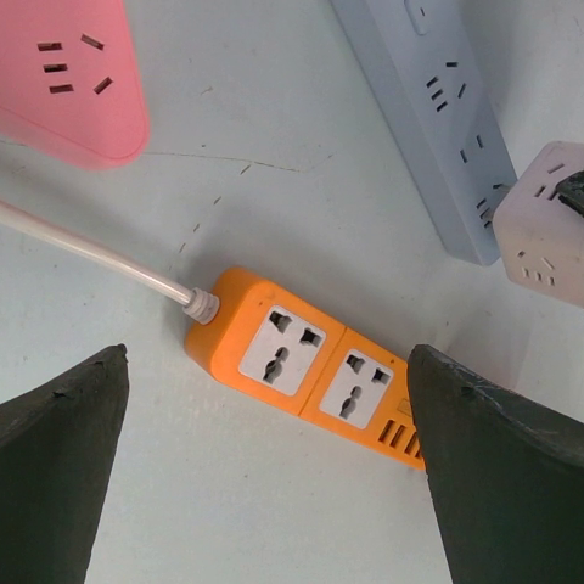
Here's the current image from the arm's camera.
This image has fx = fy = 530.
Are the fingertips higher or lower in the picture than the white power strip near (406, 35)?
Lower.
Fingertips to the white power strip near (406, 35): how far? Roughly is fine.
Roughly 17 cm.
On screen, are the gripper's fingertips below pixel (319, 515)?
No.
